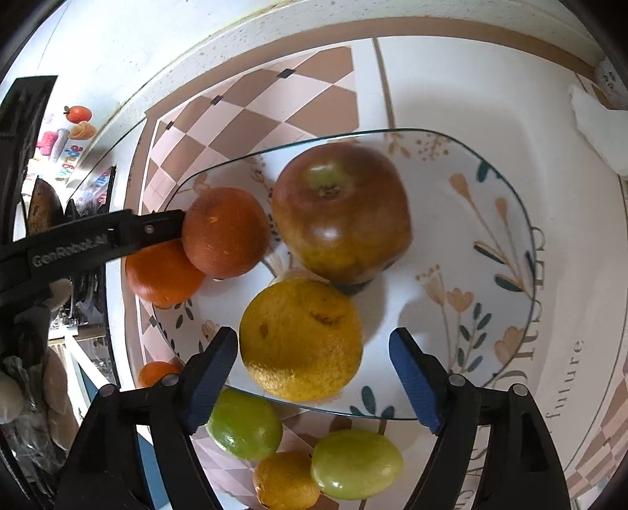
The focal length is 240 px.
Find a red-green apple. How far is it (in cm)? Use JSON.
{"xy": [341, 212], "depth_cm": 8.4}
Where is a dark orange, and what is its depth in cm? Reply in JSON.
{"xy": [225, 231], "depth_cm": 11.4}
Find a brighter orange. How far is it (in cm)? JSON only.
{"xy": [163, 275], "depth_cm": 13.3}
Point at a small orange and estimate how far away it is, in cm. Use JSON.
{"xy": [157, 372], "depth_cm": 18.0}
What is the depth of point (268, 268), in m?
0.161
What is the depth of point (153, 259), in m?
0.130
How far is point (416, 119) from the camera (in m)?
0.129
